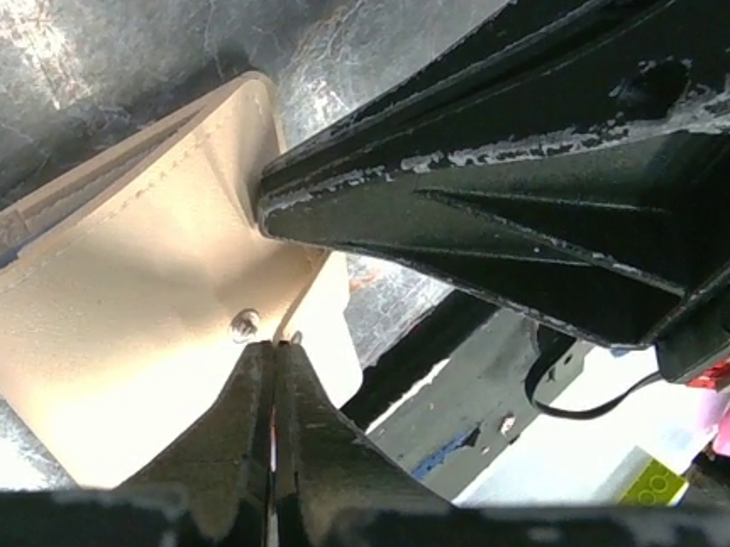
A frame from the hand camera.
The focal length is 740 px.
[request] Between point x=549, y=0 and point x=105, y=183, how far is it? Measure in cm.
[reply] About 8.3cm.
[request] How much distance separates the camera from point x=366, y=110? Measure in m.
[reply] About 0.134m.
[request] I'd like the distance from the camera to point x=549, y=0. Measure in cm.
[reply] About 11.6cm.
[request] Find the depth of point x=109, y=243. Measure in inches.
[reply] About 5.0in.
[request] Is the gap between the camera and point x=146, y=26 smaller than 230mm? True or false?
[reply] True.
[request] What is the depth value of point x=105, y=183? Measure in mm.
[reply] About 134mm.
